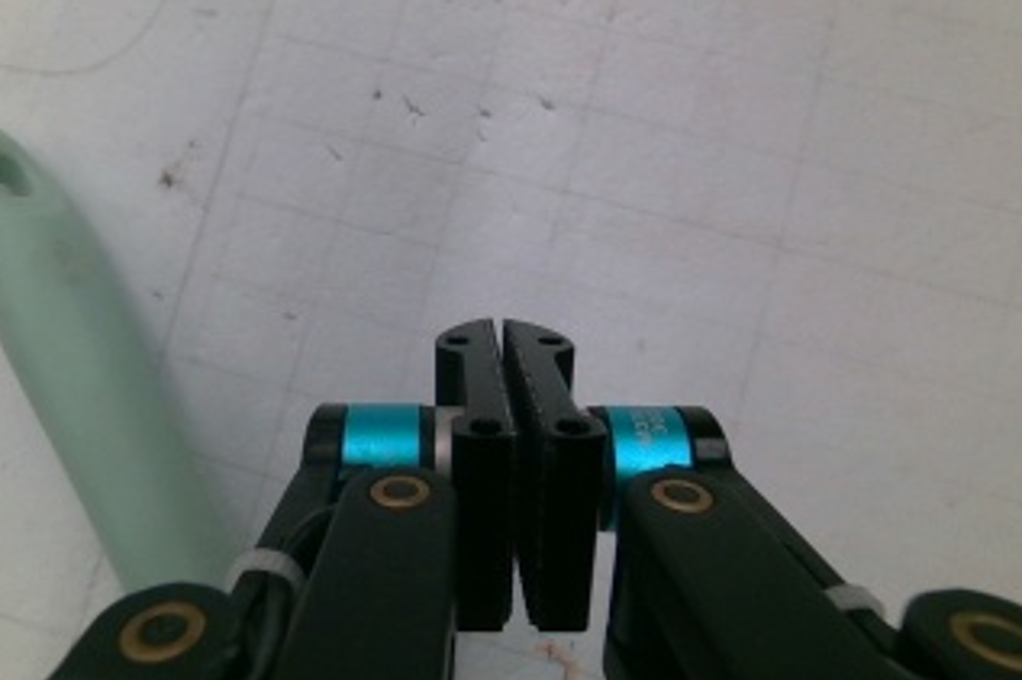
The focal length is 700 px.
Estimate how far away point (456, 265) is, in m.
0.156
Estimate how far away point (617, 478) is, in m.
0.075
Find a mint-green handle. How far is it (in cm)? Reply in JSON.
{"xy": [56, 304], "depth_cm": 14.3}
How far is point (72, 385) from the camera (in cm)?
14.0
